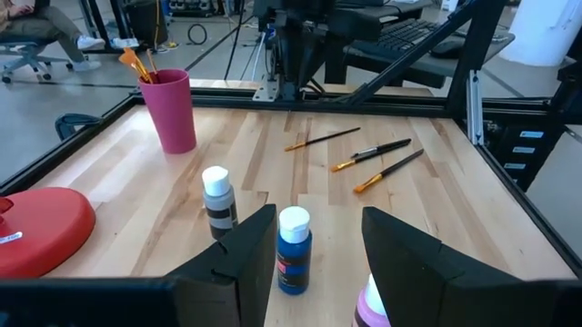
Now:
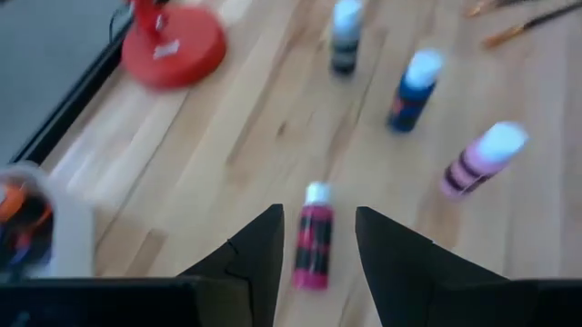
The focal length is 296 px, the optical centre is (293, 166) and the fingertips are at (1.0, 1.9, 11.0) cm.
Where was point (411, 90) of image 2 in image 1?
[288, 246]
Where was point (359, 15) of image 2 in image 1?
[227, 181]
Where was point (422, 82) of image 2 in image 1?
[295, 236]
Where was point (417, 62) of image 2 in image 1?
[285, 219]
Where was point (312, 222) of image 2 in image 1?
out of view
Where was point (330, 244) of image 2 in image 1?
out of view
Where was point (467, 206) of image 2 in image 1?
out of view
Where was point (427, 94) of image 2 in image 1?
[307, 248]
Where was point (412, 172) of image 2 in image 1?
out of view
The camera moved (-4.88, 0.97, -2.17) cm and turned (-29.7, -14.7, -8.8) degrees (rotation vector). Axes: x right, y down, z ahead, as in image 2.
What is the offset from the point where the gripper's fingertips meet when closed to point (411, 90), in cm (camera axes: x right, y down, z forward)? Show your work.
Same point in image 1: (288, 246)
Lens distortion: small
Without the rotation = (288, 246) rotated by (29.7, 14.7, 8.8) degrees = (366, 93)
Shift in x = 366 - 411 = -45 px
Pixels from centre = 366 - 293 = 73 px
Depth = (focal length * move right - pixels from centre * move ahead) / shift = (296 * (-4.88) - 73 * (-2.17)) / (-45) = (-1444.48 - (-158.41)) / (-45) = -1286.07 / (-45) = 28.6 cm
Right of the camera = (x - centre x) * depth / focal length = (411 - 293) * 28.6 / 296 = 11.4 cm
Down from the camera = (y - centre y) * depth / focal length = (90 - 166) * 28.6 / 296 = -7.3 cm
Offset = (right, down, depth) - fingertips = (11.4, -7.3, 28.6) - (1.0, 1.9, 11.0) = (10.4, -9.2, 17.6) cm
Between the fingers? no
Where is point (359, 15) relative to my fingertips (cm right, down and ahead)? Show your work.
Same point in image 1: (227, 181)
Lens distortion: small
Without the rotation = (227, 181) rotated by (29.7, 14.7, 8.8) degrees = (313, 12)
Shift in x = 313 - 359 = -46 px
Pixels from centre = 313 - 293 = 20 px
Depth = (focal length * move right - pixels from centre * move ahead) / shift = (296 * (-4.88) - 20 * (-2.17)) / (-46) = (-1444.48 - (-43.4)) / (-46) = -1401.08 / (-46) = 30.5 cm
Right of the camera ~ 6.9 cm
Down from the camera ~ -15.7 cm
Offset = (right, down, depth) - fingertips = (6.9, -15.7, 30.5) - (1.0, 1.9, 11.0) = (5.9, -17.6, 19.5) cm
Between the fingers? no
